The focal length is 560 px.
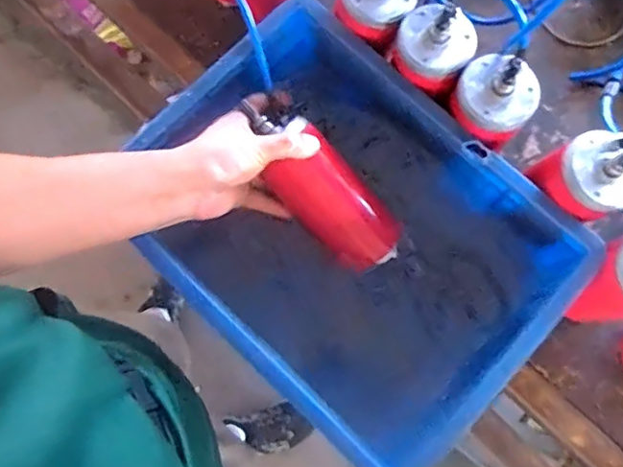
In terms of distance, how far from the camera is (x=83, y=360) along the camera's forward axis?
0.410 m

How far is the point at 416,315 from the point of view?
1.830 feet

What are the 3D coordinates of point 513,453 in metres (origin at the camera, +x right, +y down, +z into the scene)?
(0.225, 0.244, 0.612)

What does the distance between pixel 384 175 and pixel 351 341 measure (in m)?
0.178

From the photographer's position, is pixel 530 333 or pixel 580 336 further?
pixel 580 336

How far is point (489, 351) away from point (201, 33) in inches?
20.78

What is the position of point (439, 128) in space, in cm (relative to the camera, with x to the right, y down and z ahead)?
(13.0, -10.6, 55.4)

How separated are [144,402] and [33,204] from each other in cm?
18.6

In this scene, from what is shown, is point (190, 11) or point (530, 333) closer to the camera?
point (530, 333)

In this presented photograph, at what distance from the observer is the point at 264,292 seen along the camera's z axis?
0.606 metres

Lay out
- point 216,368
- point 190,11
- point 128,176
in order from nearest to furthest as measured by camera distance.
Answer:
point 128,176, point 190,11, point 216,368

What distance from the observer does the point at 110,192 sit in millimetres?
454

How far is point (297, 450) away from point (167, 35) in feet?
3.180

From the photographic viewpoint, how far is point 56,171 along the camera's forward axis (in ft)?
1.438

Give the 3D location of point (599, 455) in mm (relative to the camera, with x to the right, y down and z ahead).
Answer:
(311, 239, 589)

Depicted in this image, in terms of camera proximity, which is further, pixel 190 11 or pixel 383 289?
pixel 190 11

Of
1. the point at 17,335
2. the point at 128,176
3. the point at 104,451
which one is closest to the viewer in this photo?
the point at 104,451

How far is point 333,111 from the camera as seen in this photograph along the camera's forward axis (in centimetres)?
58.7

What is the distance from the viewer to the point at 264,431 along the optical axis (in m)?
1.303

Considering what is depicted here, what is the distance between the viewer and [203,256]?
602 mm

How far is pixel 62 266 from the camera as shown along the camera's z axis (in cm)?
128.6

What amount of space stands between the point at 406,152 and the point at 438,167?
36 mm

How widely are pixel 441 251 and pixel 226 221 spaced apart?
0.225 metres
